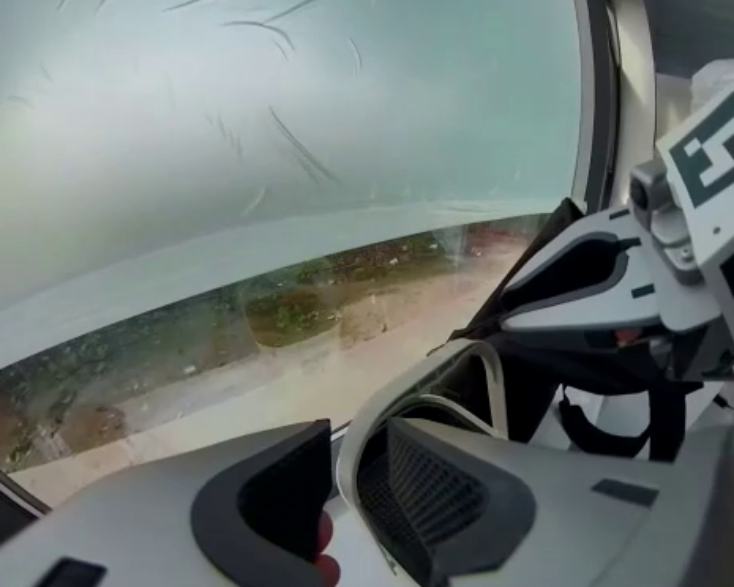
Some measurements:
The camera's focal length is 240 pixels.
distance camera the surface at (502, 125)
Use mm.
~326 mm

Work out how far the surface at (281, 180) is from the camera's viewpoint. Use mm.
~178 mm

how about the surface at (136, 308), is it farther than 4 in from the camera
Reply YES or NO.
YES

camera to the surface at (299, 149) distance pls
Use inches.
~6.9 in

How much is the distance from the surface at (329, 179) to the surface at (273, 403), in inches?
~17.9 in

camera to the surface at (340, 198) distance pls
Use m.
~0.216 m

